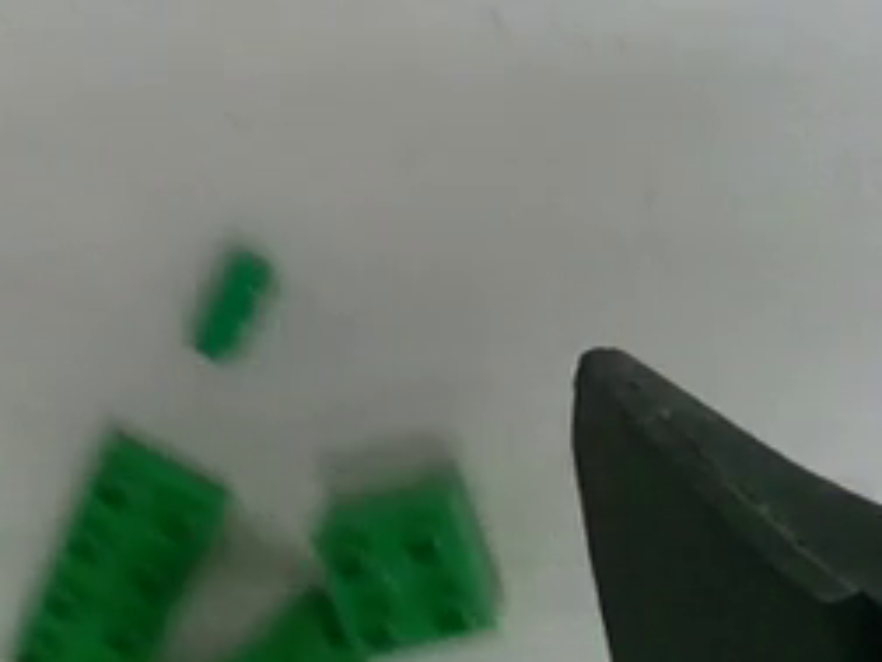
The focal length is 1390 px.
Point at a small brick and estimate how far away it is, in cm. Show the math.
Pixel: (236, 306)
Edges: (206, 354), (257, 250)
Apparent size = sqrt((257 - 206)**2 + (354 - 250)**2) = 116 px
Physical size ~ 2.5 cm
Distance from the camera = focal length * physical size / apparent size = 1390 * 2.5 / 116 = 30.0 cm
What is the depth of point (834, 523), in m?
0.09
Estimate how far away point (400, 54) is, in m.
0.29
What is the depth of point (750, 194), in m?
0.28
